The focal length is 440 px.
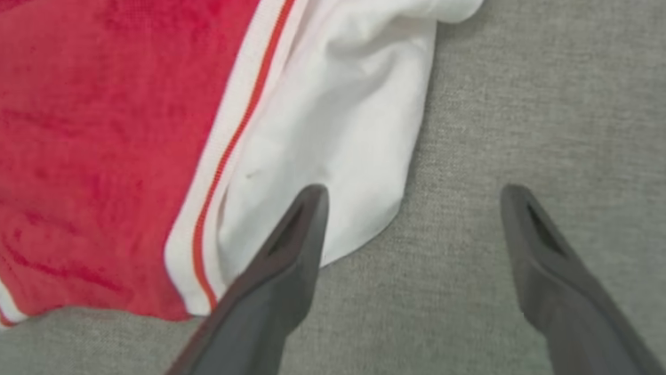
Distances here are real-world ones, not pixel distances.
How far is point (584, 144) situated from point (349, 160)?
79 mm

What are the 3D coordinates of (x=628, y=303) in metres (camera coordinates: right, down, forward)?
(0.095, 0.038, 0.126)

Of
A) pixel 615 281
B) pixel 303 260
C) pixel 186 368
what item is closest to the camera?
pixel 186 368

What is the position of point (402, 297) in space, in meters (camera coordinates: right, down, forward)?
(0.023, 0.037, 0.145)

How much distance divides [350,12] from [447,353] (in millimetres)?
113

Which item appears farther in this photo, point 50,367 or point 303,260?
point 50,367

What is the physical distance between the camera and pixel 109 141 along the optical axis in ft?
0.548

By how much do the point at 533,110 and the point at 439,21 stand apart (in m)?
0.046

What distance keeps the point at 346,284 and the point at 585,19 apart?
4.88 inches

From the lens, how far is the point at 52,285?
0.167 meters

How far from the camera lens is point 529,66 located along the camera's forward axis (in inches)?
5.47

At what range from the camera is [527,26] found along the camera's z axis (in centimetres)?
14.0

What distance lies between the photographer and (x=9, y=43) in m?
0.171

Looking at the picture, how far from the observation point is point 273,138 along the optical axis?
138 millimetres

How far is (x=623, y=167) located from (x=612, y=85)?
0.094 feet

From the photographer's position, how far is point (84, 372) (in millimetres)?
170

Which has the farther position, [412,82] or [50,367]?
[50,367]

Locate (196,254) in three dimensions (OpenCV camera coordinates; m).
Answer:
(-0.042, 0.021, 0.145)

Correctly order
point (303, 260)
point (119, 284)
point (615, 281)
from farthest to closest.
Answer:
point (119, 284)
point (615, 281)
point (303, 260)

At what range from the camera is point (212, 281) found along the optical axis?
0.147 m

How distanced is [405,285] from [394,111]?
5.8 centimetres

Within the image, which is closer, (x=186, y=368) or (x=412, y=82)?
(x=186, y=368)

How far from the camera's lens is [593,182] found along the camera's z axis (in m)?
0.131
